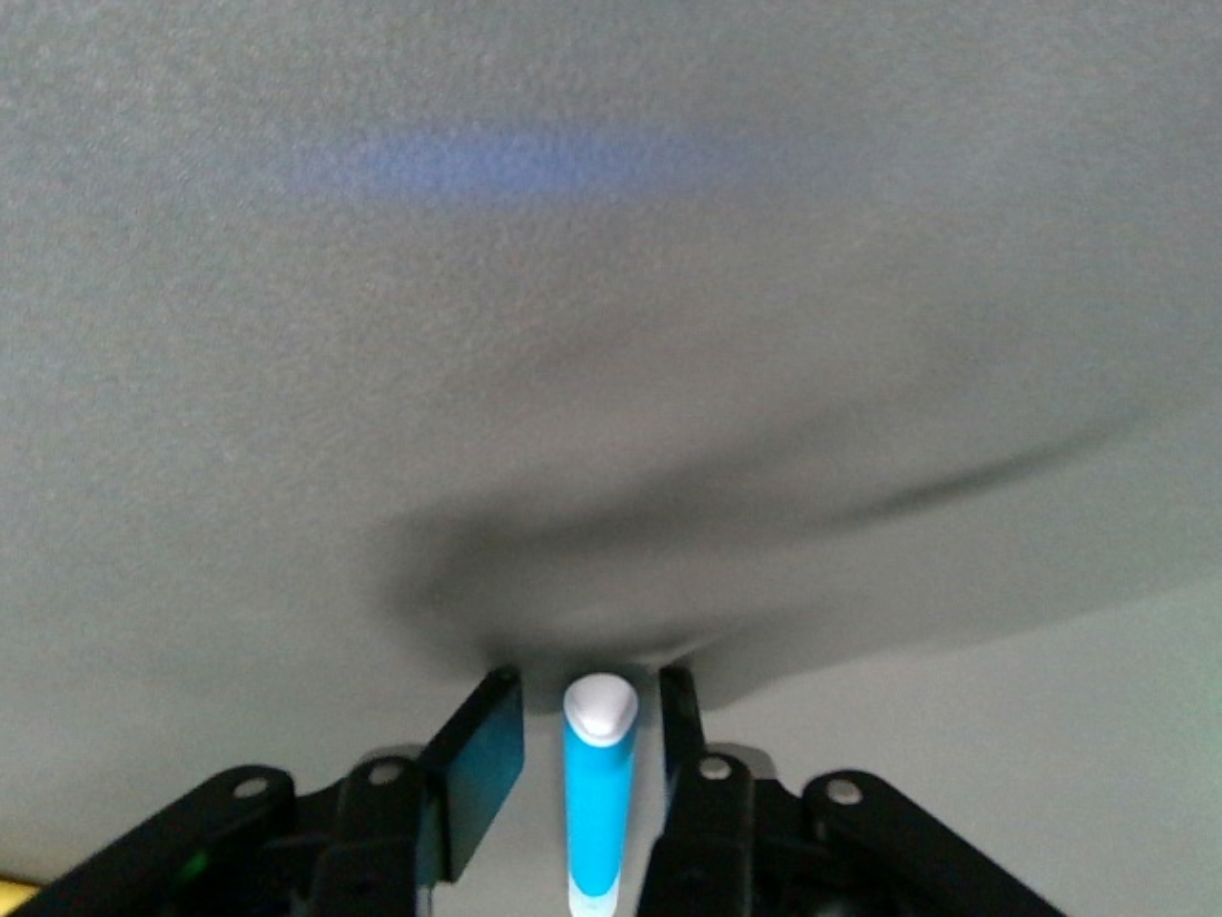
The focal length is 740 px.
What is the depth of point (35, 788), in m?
0.178
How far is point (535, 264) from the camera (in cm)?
9.0
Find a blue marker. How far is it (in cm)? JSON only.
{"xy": [600, 702], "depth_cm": 14.5}
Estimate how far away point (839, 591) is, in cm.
13.9
